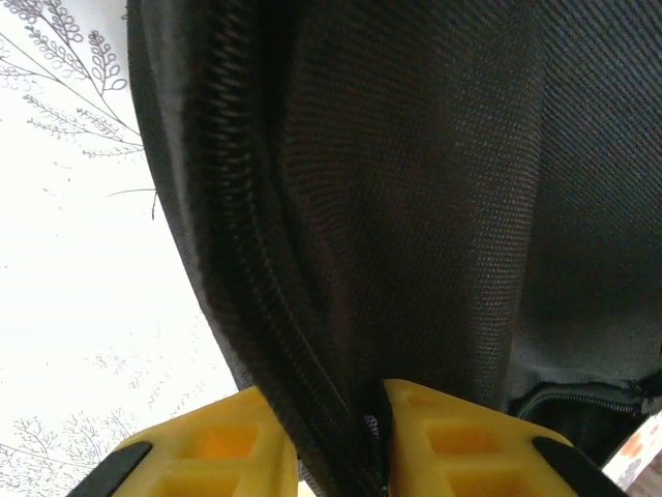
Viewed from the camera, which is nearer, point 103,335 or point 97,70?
point 97,70

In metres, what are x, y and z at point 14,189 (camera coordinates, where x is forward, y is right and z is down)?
(0.128, -0.103, -0.019)

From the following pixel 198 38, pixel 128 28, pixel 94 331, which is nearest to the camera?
pixel 198 38

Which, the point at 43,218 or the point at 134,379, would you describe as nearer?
the point at 43,218

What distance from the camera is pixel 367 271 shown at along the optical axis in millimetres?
93

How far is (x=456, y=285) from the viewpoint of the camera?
10.0 cm

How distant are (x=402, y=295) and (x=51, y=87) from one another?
0.122m

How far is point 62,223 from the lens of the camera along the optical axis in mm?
138

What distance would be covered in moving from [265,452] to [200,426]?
15 mm

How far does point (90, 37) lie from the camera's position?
0.122 metres

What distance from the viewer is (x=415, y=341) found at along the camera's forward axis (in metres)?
0.100

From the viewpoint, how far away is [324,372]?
69 mm

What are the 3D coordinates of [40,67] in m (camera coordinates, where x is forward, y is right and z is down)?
(0.120, -0.088, -0.054)

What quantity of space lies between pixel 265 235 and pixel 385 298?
1.77 inches

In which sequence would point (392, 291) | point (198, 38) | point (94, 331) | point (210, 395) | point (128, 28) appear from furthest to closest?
point (210, 395) > point (94, 331) > point (128, 28) > point (392, 291) > point (198, 38)

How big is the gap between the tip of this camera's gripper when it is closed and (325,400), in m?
0.028

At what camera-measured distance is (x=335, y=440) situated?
0.068 meters

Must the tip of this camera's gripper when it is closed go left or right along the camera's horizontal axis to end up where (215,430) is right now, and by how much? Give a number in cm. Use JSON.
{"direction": "left", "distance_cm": 2.3}

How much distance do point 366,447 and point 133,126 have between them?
0.408 ft

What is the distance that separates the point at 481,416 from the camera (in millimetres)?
71

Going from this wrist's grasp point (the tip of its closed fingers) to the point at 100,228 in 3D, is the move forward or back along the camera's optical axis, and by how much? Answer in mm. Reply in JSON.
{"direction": "forward", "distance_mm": 50}

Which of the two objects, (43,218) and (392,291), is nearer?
(392,291)

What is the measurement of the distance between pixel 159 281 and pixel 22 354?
0.179 ft

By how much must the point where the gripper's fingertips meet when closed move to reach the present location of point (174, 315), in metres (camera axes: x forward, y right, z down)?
(0.075, -0.069, -0.007)

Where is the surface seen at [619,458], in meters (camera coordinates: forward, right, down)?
(0.532, 0.379, 0.278)

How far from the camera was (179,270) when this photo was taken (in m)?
0.163
